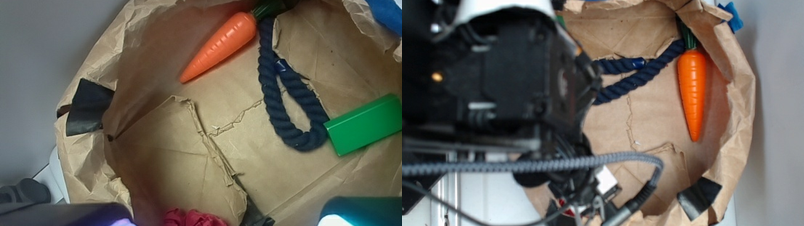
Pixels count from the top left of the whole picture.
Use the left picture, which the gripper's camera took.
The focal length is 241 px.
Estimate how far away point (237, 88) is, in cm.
25.1
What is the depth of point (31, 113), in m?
0.221
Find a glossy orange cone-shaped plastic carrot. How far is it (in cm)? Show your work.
Pixel: (219, 46)
Edge pixels: (221, 27), (241, 49)
Apparent span = √((241 − 221)² + (49 − 27)²) = 30 px
Physical span ≈ 3.0 cm
Depth = focal length × physical span / apparent span = 241 × 3.0 / 30 = 24.1 cm
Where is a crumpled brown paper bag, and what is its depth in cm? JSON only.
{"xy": [132, 88], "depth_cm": 24.2}
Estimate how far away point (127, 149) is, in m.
0.256
